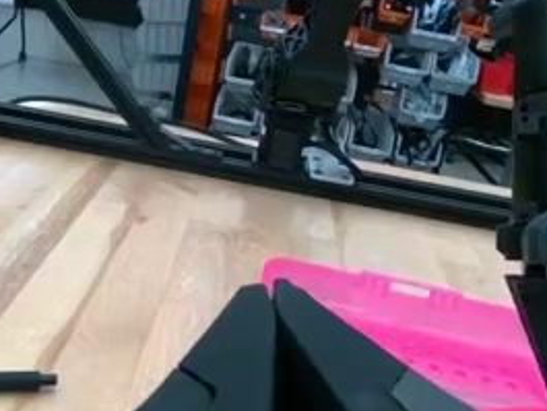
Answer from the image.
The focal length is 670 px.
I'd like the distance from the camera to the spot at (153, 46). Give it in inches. Somewhere near 98.2 in.
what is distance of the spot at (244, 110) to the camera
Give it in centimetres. I'd estimate 236.1 cm.
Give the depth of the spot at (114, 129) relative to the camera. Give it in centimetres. That's 73.1 cm.
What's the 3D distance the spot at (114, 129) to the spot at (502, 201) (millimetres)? ~443 mm
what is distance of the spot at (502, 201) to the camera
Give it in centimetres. 78.1 cm.
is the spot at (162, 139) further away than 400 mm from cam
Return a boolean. True
